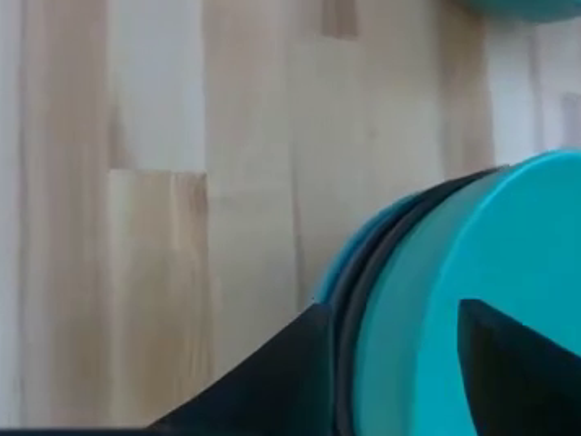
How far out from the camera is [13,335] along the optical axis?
230 millimetres

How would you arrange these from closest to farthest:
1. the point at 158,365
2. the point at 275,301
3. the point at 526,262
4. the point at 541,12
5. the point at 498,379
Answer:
the point at 498,379 < the point at 526,262 < the point at 158,365 < the point at 275,301 < the point at 541,12

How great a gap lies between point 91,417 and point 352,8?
0.251 metres

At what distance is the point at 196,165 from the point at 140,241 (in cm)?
4.5

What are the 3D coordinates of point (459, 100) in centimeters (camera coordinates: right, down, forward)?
(10.5, -7.3, 32.0)

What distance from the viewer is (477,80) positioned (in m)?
0.327

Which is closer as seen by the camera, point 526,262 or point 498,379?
point 498,379

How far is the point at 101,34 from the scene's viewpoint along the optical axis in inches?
10.25

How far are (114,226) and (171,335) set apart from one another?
0.056 m

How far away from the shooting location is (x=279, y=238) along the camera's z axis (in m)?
0.271

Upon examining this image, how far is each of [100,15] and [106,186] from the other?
82mm

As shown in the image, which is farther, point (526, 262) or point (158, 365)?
point (158, 365)

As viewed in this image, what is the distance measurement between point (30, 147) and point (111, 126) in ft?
0.115

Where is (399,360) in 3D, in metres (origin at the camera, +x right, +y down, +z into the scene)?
(0.029, 0.038, 0.136)

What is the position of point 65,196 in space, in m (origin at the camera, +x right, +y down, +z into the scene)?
(-0.098, -0.009, 0.244)

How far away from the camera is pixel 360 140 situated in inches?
11.59

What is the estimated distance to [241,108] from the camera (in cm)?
27.6

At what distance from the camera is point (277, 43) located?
28.8 centimetres

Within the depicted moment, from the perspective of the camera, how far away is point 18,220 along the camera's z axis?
23.7cm

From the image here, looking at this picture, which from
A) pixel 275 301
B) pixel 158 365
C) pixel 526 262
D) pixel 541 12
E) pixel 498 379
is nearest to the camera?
pixel 498 379

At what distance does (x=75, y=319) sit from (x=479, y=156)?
0.239 m

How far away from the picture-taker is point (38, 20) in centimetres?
25.2

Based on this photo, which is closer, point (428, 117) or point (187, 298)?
point (187, 298)
